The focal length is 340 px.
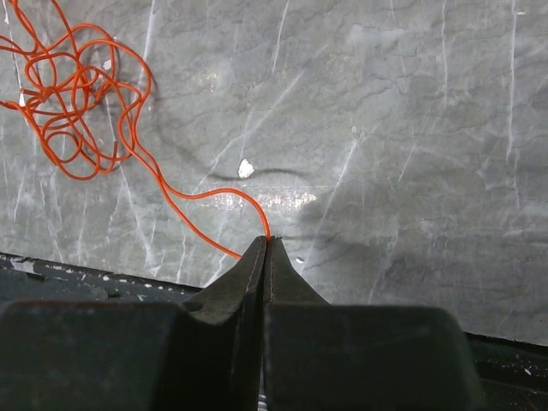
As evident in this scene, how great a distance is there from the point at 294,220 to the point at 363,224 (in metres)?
0.035

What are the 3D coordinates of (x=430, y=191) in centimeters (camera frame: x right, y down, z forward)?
(6.4, -0.5, 14.3)

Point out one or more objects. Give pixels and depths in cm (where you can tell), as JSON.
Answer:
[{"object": "black strip", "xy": [51, 286], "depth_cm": 26.3}, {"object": "orange cable", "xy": [188, 197]}]

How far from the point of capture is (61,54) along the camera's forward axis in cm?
20.3

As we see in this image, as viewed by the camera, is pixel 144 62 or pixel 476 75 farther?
pixel 144 62

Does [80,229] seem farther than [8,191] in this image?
No

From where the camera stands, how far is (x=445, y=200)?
142 millimetres

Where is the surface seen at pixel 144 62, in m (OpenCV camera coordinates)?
(-0.076, -0.078, 0.185)

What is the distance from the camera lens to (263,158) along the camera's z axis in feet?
0.558

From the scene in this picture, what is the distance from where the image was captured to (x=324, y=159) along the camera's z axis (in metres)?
0.158

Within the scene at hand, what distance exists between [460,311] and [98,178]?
220mm

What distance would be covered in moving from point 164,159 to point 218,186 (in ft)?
0.125

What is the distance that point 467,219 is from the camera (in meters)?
0.140

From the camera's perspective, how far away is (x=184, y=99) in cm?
18.0

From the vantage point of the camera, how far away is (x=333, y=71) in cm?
14.8

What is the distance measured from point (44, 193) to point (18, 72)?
8.4 centimetres

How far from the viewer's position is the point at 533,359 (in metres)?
0.141

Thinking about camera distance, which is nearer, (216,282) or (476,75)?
(216,282)
